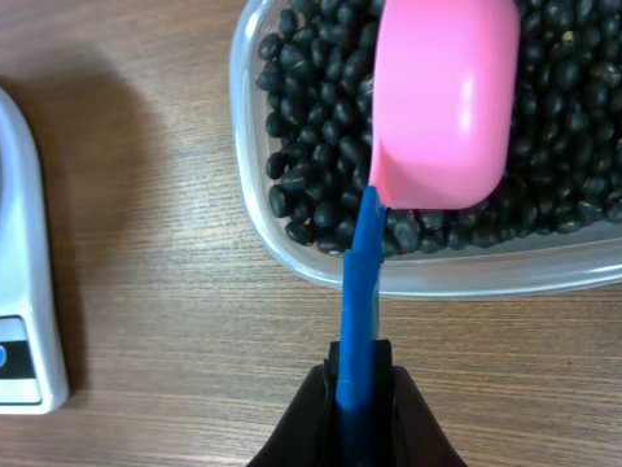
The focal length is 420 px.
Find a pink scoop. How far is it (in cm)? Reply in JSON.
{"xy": [447, 40], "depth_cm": 11.3}
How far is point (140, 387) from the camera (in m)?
0.246
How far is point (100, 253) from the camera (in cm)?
25.2
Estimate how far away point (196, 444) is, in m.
0.237
